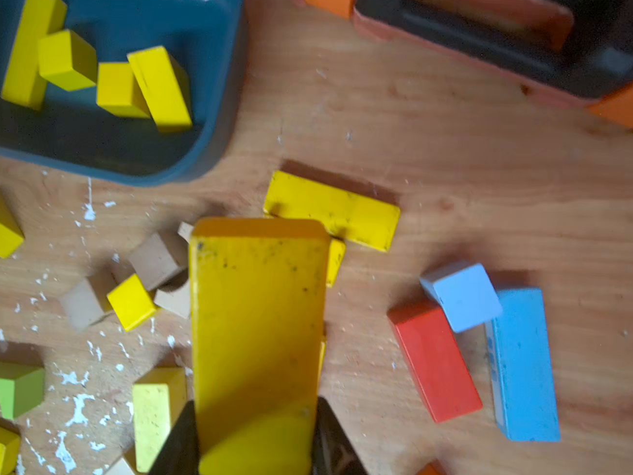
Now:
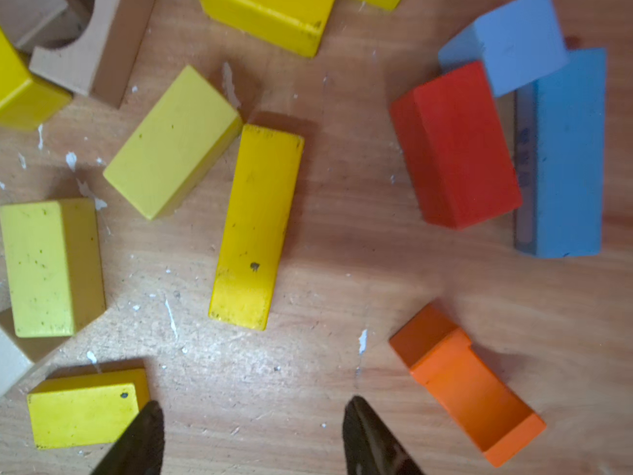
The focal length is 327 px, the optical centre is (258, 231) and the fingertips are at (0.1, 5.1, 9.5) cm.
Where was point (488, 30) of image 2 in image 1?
[443, 291]
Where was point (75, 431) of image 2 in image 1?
out of view
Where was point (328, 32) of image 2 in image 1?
[340, 263]
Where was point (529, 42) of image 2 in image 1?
[474, 299]
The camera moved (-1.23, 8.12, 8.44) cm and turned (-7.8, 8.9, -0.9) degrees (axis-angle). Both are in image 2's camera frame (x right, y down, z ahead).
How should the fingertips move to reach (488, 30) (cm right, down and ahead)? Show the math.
In image 1: (443, 291)
Lens distortion: small, but non-square pixels can throw off triangulation
Depth ≈ 13.0 cm
Right of the camera ≈ 9.2 cm
Down from the camera ≈ -7.5 cm
From the fingertips = (right, down, depth) − fingertips = (9.2, -7.5, 13.0) − (0.1, 5.1, 9.5) = (9.1, -12.6, 3.5) cm
Between the fingers? no
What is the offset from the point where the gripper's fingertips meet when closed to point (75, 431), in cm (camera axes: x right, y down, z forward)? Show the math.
In image 1: out of view, so can't triangulate
Depth ≈ 17.4 cm
Right of the camera ≈ -9.7 cm
Down from the camera ≈ 9.9 cm
From the fingertips = (right, down, depth) − fingertips = (-9.7, 9.9, 17.4) − (0.1, 5.1, 9.5) = (-9.8, 4.8, 7.9) cm
Between the fingers? no
